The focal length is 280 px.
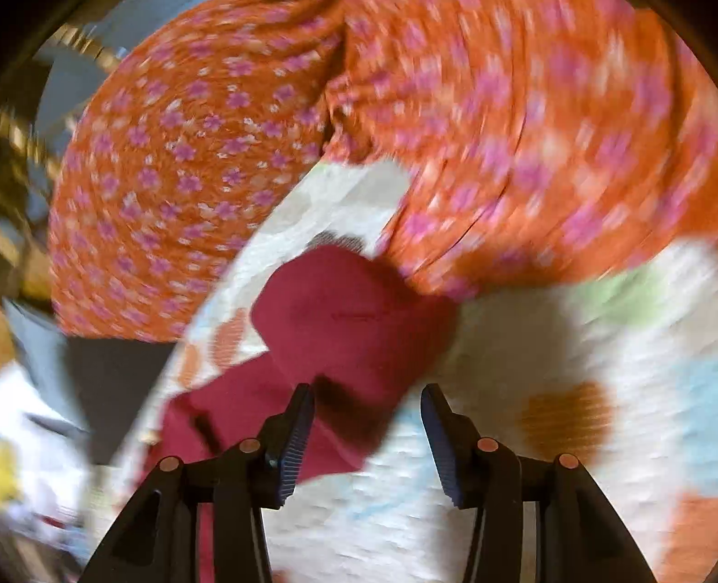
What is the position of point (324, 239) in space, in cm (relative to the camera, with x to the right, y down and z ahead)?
(-3.8, -5.8, 30.8)

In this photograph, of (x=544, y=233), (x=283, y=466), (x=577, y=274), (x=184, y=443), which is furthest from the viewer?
(x=184, y=443)

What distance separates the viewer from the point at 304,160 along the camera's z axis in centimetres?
40.3

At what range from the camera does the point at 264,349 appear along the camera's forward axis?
27.4 centimetres

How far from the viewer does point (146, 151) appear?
0.905 feet

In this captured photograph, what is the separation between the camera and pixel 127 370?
414 mm

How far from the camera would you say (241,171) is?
36.9cm

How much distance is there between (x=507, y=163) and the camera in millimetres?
178

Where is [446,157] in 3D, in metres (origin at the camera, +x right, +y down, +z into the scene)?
(0.080, -0.126, 0.232)

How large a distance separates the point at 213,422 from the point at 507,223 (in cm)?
34.7

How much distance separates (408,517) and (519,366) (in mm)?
118

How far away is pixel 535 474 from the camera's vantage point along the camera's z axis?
0.059m

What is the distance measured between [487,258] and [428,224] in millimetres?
63

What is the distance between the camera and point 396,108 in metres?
0.259

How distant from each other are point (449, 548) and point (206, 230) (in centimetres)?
47.6

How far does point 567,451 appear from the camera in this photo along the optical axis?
0.102m

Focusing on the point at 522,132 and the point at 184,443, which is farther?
the point at 184,443

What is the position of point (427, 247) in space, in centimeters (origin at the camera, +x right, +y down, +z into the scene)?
(5.6, -3.7, 22.5)

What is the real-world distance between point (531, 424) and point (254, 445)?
142 millimetres

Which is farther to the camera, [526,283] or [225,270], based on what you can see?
[225,270]

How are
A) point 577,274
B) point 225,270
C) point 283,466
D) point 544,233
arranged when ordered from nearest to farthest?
point 283,466, point 577,274, point 544,233, point 225,270

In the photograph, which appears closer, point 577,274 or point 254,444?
point 254,444

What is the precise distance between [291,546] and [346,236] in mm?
299
